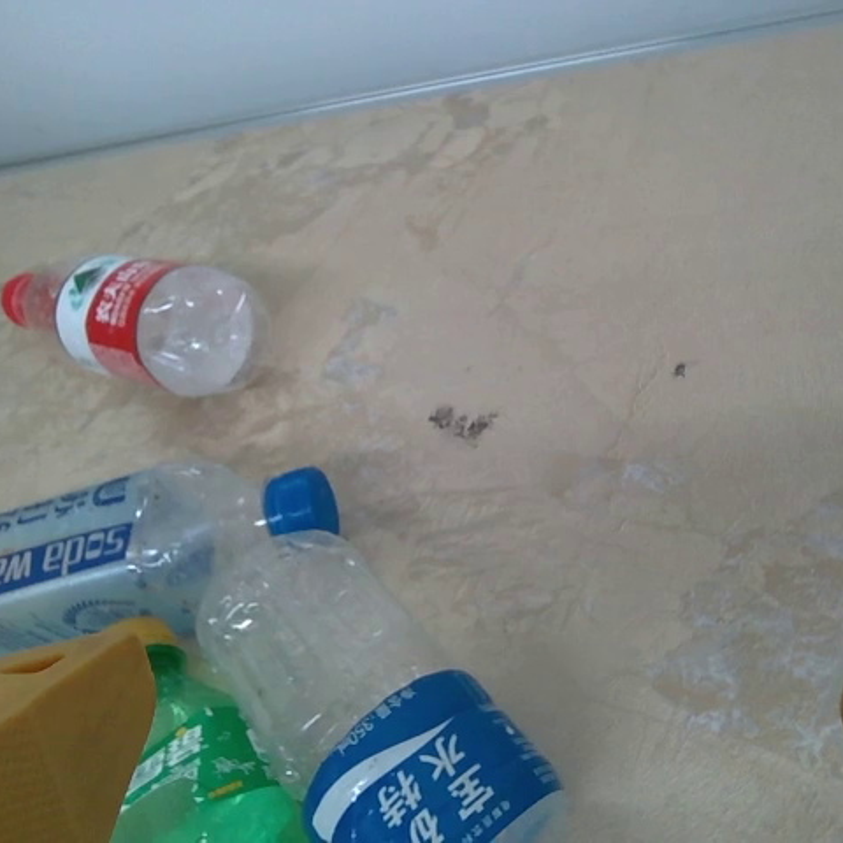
<question>Which horizontal and vertical shift centers the end effector on the green bottle?</question>
<answer>Left by 8.5 centimeters, down by 11.2 centimeters</answer>
<question>Relative to the gripper, where exactly is the blue label at (434, 768): left/right, above/below, ahead/behind?</question>
<answer>Left by 1.6 centimeters, down by 8.9 centimeters, forward by 4.9 centimeters</answer>
<question>Along the approach axis only, how far from the fingertips to the green bottle?</question>
<answer>~5.8 centimeters</answer>
<question>Depth of the yellow cap at (157, 627) from the viewer?</question>
<answer>~25.6 centimeters</answer>
<question>Relative to my fingertips, how far to the side is the yellow cap at (157, 627)?</question>
<answer>Left by 12.7 centimeters</answer>
